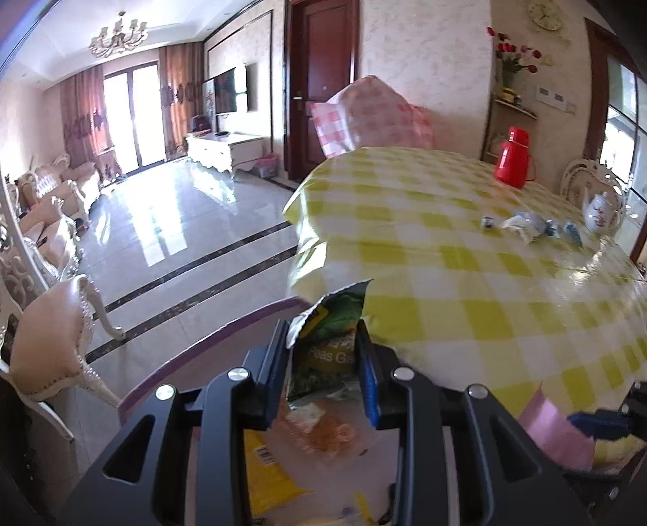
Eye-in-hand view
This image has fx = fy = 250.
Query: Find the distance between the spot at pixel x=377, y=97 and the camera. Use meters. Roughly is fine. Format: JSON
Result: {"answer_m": 1.17}
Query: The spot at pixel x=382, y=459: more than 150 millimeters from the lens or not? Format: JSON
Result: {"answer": true}
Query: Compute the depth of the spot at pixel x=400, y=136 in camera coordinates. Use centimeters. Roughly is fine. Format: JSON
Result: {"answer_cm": 124}
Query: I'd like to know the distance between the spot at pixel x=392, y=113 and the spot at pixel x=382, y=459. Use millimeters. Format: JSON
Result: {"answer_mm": 1523}
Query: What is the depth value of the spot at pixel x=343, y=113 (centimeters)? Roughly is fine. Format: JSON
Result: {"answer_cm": 113}
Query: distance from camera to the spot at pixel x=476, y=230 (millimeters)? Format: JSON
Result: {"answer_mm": 398}
